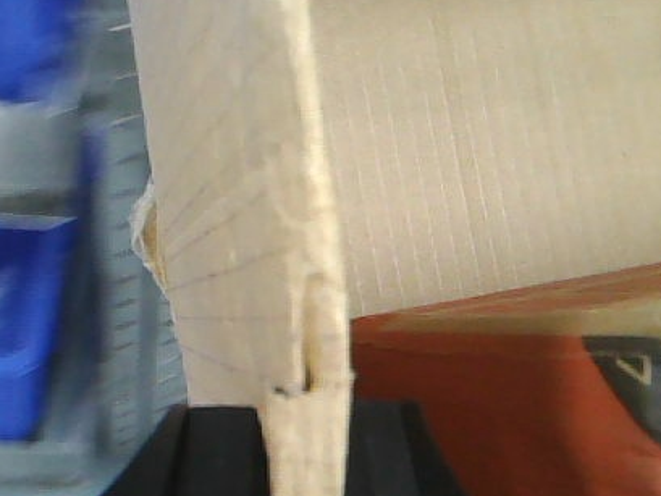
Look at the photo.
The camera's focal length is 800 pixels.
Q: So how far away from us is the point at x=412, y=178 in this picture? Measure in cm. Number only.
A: 31.1
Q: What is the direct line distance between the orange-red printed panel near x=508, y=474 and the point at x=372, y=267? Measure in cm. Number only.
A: 12.3
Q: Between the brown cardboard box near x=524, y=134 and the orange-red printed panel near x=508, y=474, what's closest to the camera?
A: orange-red printed panel
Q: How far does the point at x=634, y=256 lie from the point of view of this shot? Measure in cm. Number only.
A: 33.2
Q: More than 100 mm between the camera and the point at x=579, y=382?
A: Yes
